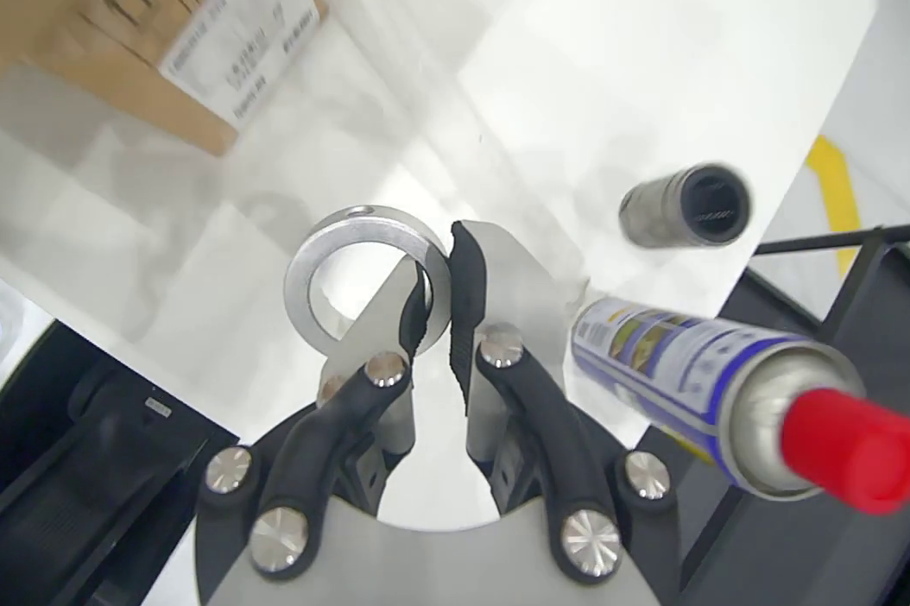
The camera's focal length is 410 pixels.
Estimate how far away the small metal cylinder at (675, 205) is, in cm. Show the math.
Physical span: about 8.0 cm
Endpoints: (620, 207), (749, 204)
Apparent span = sqrt((749 - 620)^2 + (207 - 204)^2) = 129 px
Distance from the camera = focal length * physical span / apparent span = 410 * 8.0 / 129 = 25.4 cm
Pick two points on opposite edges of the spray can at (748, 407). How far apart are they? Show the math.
Physical span: about 6.2 cm
Endpoints: (733, 483), (765, 329)
Apparent span = sqrt((765 - 733)^2 + (483 - 329)^2) = 157 px
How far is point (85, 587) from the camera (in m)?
0.476
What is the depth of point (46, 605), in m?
0.432
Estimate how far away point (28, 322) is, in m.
0.492
